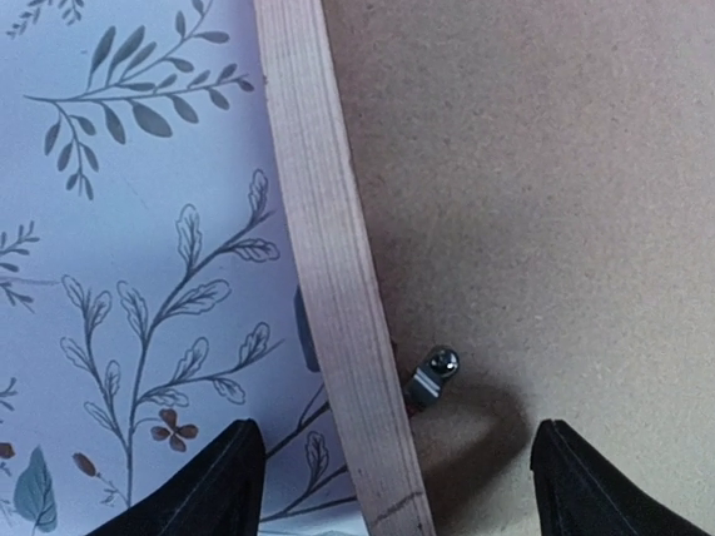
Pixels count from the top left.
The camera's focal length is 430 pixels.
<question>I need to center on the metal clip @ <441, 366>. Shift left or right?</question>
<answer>Right</answer>
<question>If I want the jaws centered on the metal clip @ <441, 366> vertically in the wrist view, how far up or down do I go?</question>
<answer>Up by 15 millimeters</answer>
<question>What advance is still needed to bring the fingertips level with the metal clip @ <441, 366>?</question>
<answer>13 millimeters</answer>
